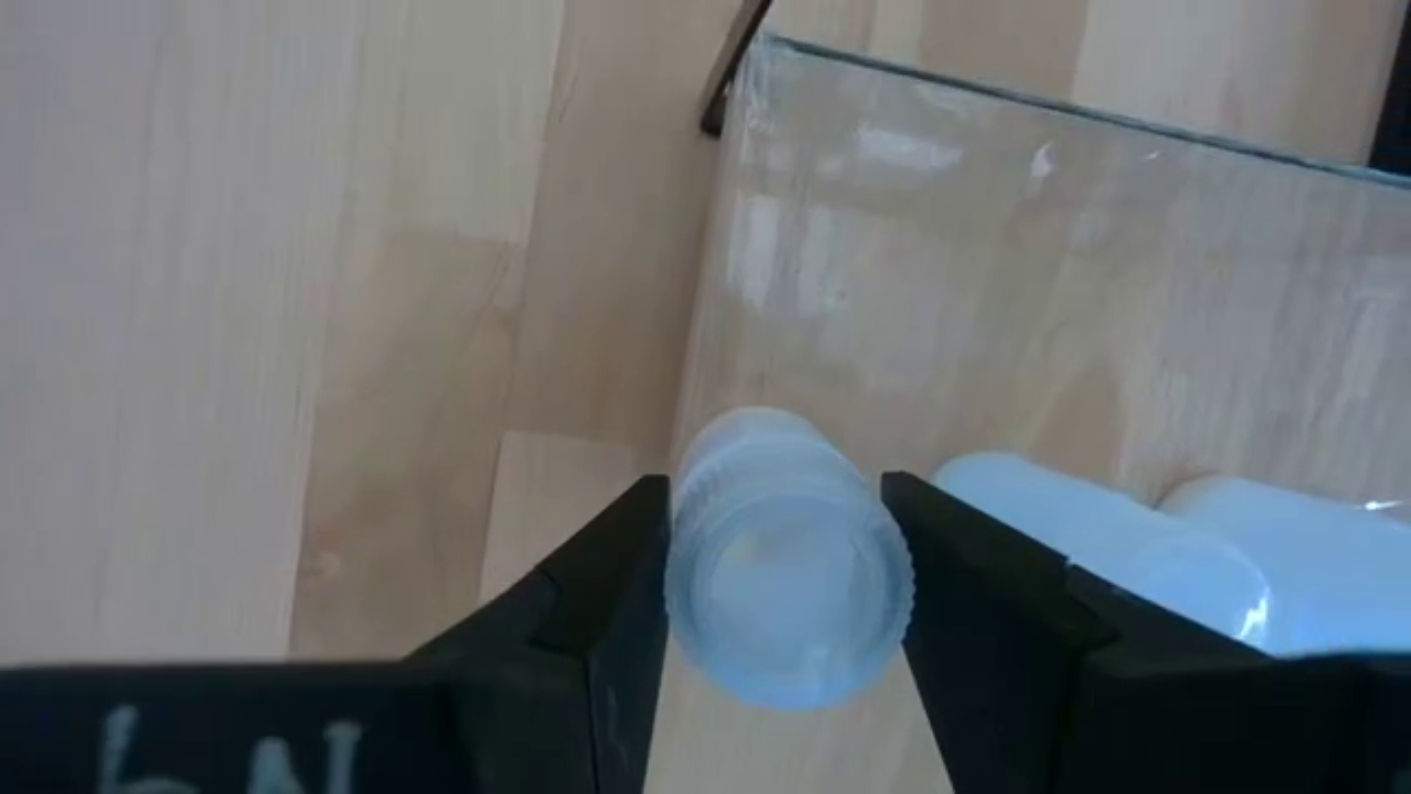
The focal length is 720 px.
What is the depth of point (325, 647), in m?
0.191
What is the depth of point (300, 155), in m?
0.177
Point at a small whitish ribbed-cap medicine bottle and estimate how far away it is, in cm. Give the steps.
Position in the image: (766, 559)
Edge pixels: (669, 549), (913, 571)
Size in the image = sqrt((913 - 669)^2 + (571 - 549)^2) = 245 px
Real size: about 3.1 cm
Depth = focal length * real size / size in the image = 720 * 3.1 / 245 = 9.1 cm
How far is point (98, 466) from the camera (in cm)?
17.9
